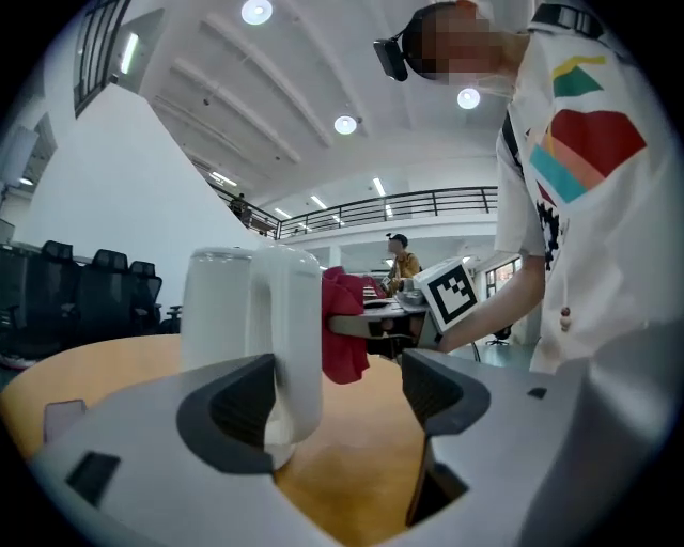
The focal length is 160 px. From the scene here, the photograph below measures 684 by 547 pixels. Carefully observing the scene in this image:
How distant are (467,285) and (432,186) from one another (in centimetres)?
486.7

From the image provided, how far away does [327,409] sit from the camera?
237 mm

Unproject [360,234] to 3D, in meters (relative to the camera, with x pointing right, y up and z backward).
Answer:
(0.497, 0.987, -3.959)

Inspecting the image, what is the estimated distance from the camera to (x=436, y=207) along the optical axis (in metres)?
3.352

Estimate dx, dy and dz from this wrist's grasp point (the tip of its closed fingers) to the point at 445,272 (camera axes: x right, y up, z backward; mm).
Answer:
(101, 54, -42)

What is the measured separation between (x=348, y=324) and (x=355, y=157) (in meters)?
5.625

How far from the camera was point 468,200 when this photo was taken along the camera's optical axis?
3065 mm

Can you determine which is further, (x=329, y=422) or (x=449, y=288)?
(x=329, y=422)

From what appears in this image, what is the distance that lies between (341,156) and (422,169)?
253.5 centimetres

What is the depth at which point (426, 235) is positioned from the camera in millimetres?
3167

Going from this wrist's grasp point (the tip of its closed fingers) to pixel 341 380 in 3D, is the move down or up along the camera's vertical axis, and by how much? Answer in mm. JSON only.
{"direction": "down", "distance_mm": 64}

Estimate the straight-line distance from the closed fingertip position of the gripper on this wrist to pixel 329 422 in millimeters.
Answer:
207

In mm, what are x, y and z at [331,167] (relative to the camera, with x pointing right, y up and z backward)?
(-294, 3503, -4728)

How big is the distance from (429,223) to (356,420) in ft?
12.109

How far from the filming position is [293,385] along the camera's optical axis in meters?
0.076

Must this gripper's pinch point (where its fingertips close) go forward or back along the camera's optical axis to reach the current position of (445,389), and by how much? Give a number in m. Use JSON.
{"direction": "back", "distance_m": 0.059}

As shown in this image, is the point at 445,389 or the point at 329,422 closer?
the point at 445,389

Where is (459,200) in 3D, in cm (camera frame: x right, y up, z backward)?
(282.8, 176.5, -316.6)

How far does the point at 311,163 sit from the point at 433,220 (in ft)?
14.495

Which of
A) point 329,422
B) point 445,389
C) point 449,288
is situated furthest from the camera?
point 329,422

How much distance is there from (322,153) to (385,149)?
6.810 feet

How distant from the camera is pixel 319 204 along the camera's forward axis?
6047 millimetres

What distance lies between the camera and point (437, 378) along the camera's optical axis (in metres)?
0.057

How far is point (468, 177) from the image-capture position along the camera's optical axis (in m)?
3.301

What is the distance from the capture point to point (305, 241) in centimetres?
475.4

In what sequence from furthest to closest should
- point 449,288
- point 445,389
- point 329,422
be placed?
1. point 329,422
2. point 449,288
3. point 445,389
